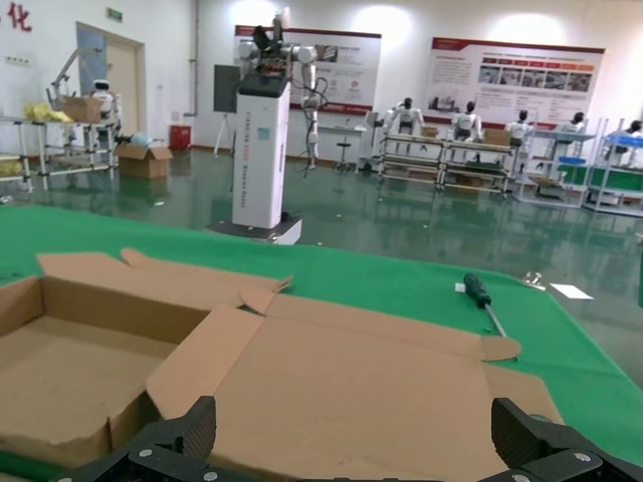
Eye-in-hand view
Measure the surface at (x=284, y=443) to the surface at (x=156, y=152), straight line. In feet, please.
Around 18.3 ft.
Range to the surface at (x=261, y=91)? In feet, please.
Around 8.0 ft.
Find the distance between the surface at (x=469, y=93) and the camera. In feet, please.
Around 20.2 ft.
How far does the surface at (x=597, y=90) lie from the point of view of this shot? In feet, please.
Around 18.9 ft.
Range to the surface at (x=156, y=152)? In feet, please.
Around 17.1 ft.
